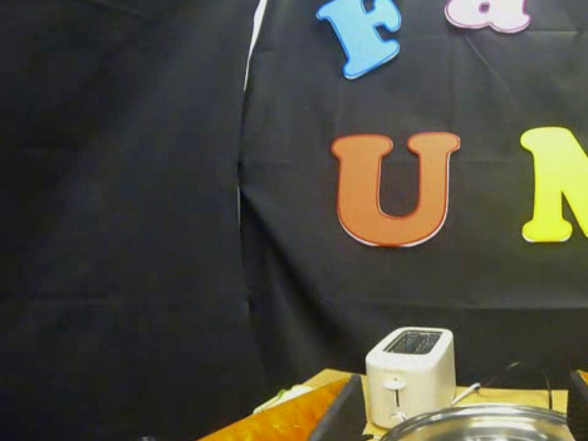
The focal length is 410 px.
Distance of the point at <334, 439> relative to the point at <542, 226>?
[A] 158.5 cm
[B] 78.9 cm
[B] 78.9 cm
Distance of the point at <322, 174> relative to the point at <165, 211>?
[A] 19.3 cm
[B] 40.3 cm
[B] 40.3 cm
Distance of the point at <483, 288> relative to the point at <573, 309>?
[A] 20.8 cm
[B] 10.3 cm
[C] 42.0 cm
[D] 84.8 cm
[A] 20.8 cm
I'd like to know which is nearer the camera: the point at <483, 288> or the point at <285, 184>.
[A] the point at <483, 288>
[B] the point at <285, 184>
[A] the point at <483, 288>
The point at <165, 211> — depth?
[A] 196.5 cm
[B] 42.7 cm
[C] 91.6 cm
[C] 91.6 cm
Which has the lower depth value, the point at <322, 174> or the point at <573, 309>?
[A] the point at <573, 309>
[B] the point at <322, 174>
[A] the point at <573, 309>
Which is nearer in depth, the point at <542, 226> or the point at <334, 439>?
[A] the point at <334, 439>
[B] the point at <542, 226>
[A] the point at <334, 439>
